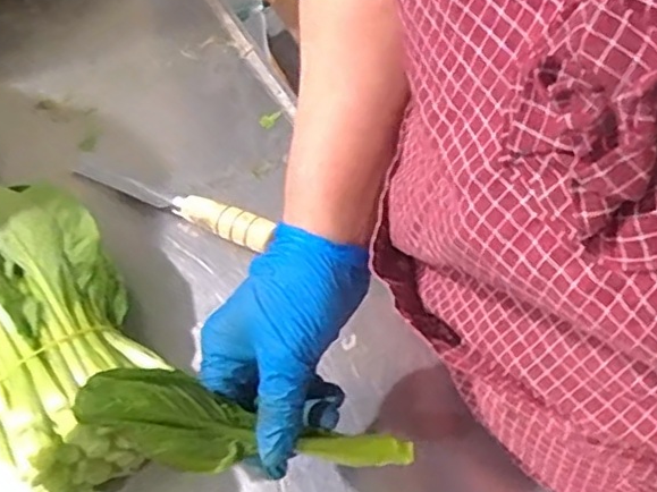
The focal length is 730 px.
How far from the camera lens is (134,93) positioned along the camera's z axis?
708 millimetres

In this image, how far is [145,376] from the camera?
36.9 centimetres

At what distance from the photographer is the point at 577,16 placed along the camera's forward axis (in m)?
0.186

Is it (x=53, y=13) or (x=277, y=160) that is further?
(x=53, y=13)

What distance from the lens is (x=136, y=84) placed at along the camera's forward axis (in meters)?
0.718

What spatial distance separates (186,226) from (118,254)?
57mm

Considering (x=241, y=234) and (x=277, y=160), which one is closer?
(x=241, y=234)

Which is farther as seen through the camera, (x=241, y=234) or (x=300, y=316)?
(x=241, y=234)

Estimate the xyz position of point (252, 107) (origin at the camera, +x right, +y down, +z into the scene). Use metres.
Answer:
(-0.071, -0.133, 0.688)

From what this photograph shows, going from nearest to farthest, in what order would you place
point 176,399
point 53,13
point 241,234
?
point 176,399, point 241,234, point 53,13

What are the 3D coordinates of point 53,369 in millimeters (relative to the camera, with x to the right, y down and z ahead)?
(-167, 74, 467)

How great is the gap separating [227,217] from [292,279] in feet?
0.687

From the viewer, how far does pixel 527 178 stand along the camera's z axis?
213mm

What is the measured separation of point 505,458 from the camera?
0.490 meters

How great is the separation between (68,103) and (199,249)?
233 millimetres

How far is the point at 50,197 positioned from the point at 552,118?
0.459 metres

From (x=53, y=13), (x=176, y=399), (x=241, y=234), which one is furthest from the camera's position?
(x=53, y=13)

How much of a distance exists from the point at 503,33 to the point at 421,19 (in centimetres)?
4.0

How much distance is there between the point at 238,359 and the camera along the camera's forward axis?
15.68 inches

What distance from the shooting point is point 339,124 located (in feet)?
1.274

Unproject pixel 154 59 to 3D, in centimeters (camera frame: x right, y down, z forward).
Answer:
(-17.7, -19.3, 74.7)

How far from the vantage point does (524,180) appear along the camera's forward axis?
21.5 cm

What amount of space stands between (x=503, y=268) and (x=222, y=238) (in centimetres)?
37.6
